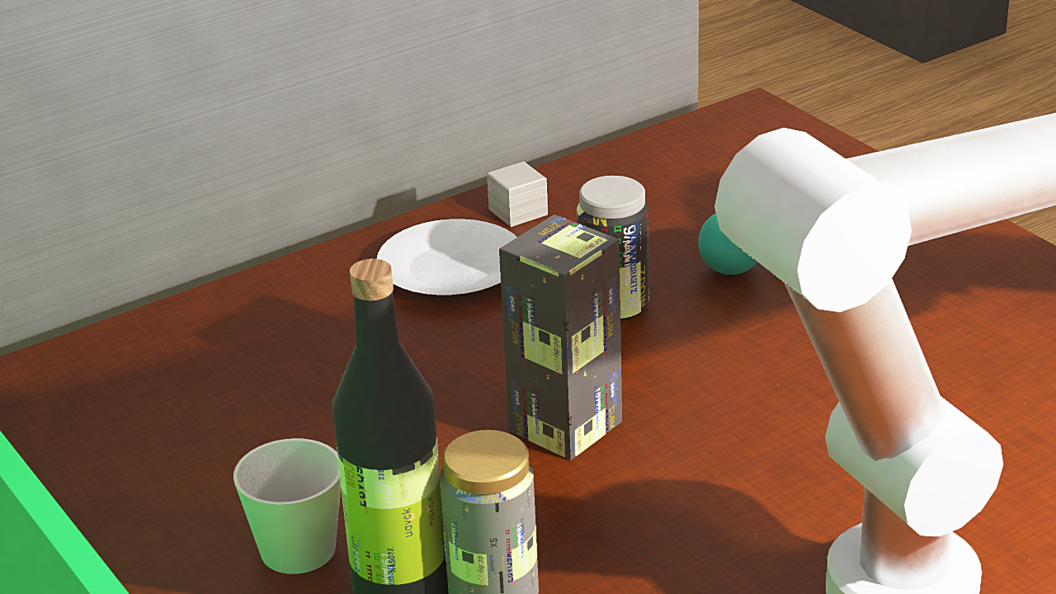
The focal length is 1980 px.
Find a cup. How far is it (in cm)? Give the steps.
Position in the image: (294, 523)
Edges: (282, 440), (297, 573)
Size in pixels = √((297 − 282)² + (573 − 440)²) = 134 px
Real size ≈ 10.9 cm
Distance = focal length × real size ÷ size in pixels = 1980 × 10.9 ÷ 134 = 161.1 cm
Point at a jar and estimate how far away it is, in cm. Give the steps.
Position in the image: (488, 515)
Edges: (442, 515), (534, 510)
Size in pixels = √((534 − 442)² + (515 − 510)²) = 92 px
Real size ≈ 7.0 cm
Distance = focal length × real size ÷ size in pixels = 1980 × 7.0 ÷ 92 = 150.7 cm
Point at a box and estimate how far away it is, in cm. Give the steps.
Position in the image: (562, 335)
Edges: (558, 216), (562, 456)
Size in pixels = √((562 − 558)² + (456 − 216)²) = 240 px
Real size ≈ 20.9 cm
Distance = focal length × real size ÷ size in pixels = 1980 × 20.9 ÷ 240 = 172.4 cm
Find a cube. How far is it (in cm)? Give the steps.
Position in the image: (517, 194)
Edges: (489, 203), (546, 185)
Size in pixels = √((546 − 489)² + (203 − 185)²) = 60 px
Real size ≈ 6.5 cm
Distance = focal length × real size ÷ size in pixels = 1980 × 6.5 ÷ 60 = 214.5 cm
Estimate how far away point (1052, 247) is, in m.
1.992
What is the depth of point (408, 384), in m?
1.454
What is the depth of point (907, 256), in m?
1.989
